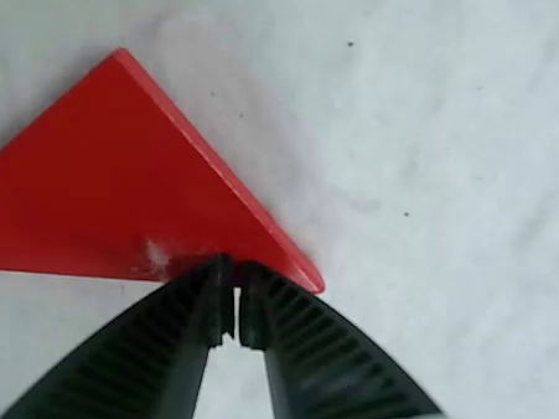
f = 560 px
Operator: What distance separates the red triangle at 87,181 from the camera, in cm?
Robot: 11.0 cm
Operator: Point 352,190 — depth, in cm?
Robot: 12.7 cm
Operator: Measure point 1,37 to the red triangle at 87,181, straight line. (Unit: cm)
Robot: 3.3 cm
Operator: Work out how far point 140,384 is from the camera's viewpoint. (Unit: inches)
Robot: 3.5 in
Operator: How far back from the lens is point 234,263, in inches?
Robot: 4.8 in
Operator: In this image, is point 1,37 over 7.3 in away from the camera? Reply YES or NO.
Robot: NO
